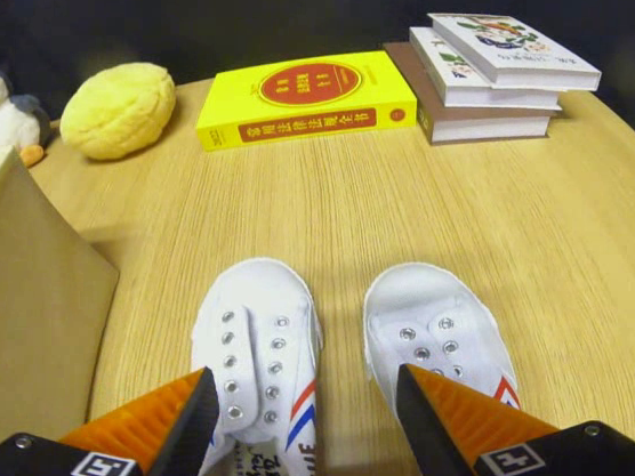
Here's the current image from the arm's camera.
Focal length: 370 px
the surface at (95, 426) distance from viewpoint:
0.089 m
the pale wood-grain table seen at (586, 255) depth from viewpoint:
0.272 m
